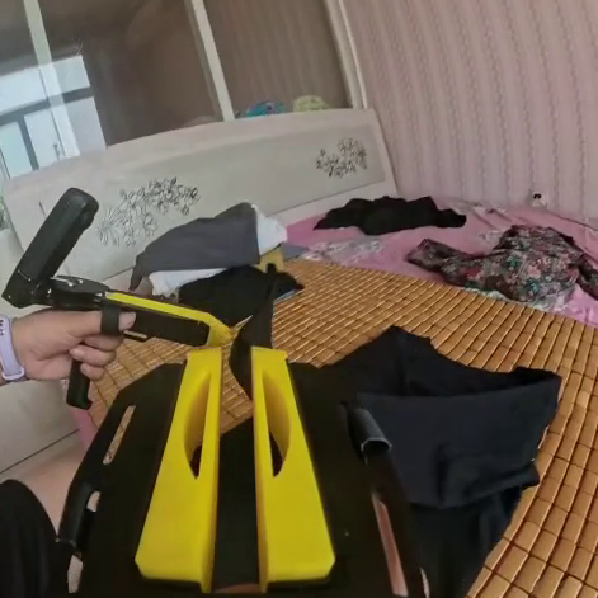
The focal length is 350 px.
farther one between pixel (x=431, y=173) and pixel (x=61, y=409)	Pixel (x=431, y=173).
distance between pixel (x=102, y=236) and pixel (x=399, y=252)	0.938 meters.
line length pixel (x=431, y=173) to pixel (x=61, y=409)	2.059 meters.
